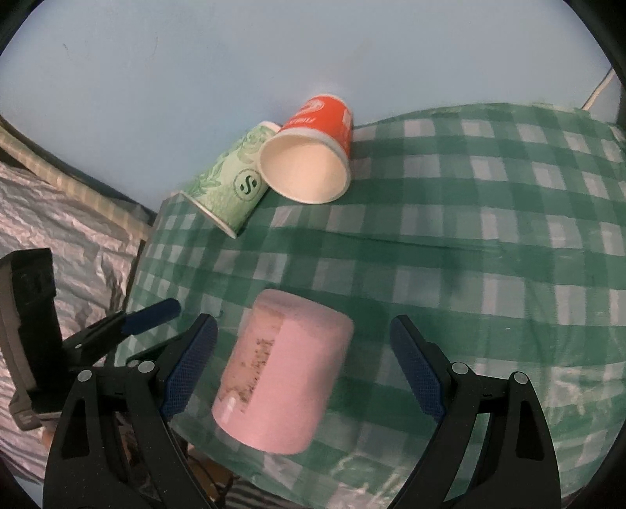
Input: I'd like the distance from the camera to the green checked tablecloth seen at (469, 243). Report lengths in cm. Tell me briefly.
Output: I'd estimate 15.3 centimeters.
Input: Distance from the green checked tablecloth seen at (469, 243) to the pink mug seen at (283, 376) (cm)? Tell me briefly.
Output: They're about 16.0 centimeters apart.
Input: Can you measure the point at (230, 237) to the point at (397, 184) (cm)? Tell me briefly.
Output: approx 20.3 centimeters
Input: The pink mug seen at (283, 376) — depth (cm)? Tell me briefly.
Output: Its depth is about 11.9 centimeters.
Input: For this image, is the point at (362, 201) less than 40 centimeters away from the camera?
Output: yes
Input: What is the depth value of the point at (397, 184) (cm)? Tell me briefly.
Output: About 20.6 centimeters.
